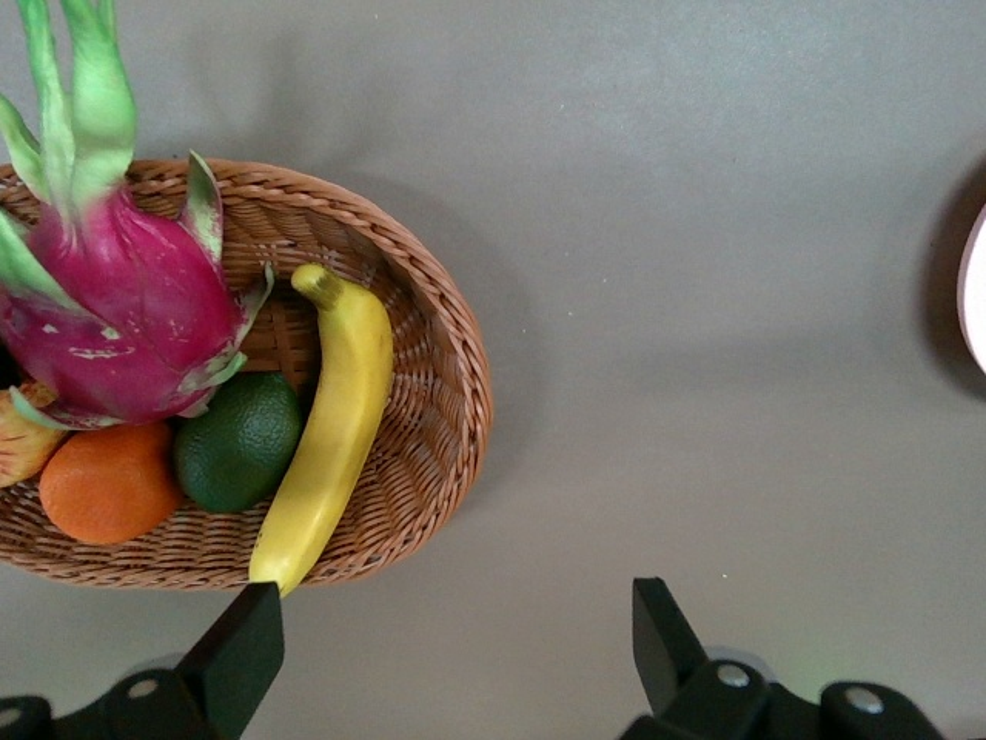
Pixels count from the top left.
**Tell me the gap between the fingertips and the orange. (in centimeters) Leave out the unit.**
25

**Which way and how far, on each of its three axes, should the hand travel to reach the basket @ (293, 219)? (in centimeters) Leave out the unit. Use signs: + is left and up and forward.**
(10, 12, 17)

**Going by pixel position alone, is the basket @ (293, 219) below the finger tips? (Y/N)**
N.

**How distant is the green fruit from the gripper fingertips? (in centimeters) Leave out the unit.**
21

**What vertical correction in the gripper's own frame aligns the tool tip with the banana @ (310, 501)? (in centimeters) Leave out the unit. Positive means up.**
-3

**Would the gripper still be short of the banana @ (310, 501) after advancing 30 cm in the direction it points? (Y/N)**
N.

